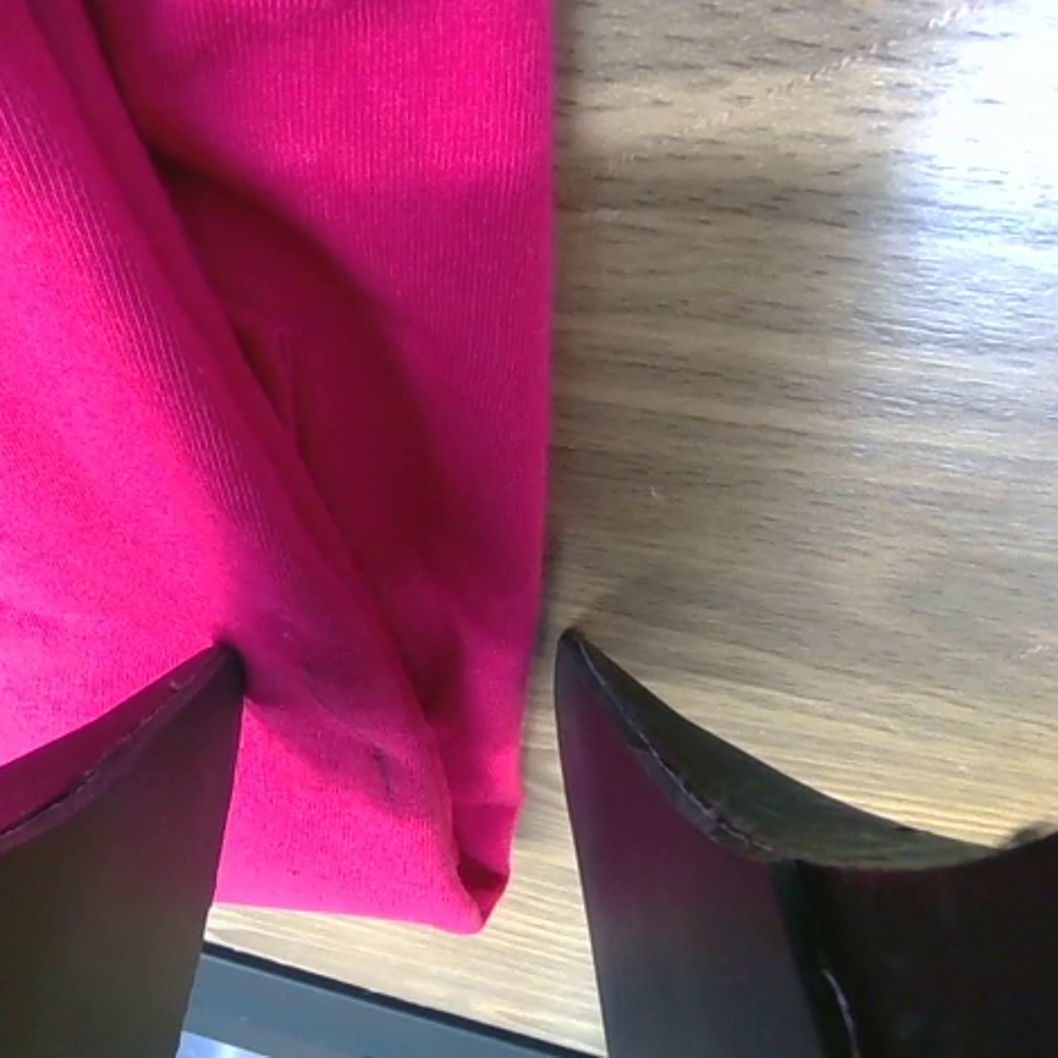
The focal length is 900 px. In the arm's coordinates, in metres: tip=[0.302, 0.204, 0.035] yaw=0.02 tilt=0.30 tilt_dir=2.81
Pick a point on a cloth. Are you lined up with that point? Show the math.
Cloth: at (125, 316)
Spot straight below the gripper: (397, 663)
Offset right in the image ≈ -0.025 m
Offset up in the image ≈ 0.069 m
Image right, in the arm's axes = (cos(yaw), sin(yaw)) = (cos(0.02), sin(0.02)) = (1.000, 0.020)
Image up, in the arm's axes = (-sin(yaw), cos(yaw)) = (-0.020, 1.000)
Move = offset right · image right + offset up · image up = -0.025 · (1.000, 0.020) + 0.069 · (-0.020, 1.000) = (-0.026, 0.069) m
Target = tip + move = (0.302, 0.204) + (-0.026, 0.069) = (0.276, 0.273) m
Distance to move = √((-0.026)² + 0.069²) = 0.074 m
Lined up (within 0.02 m)? 0.074 ≥ 0.02, so no
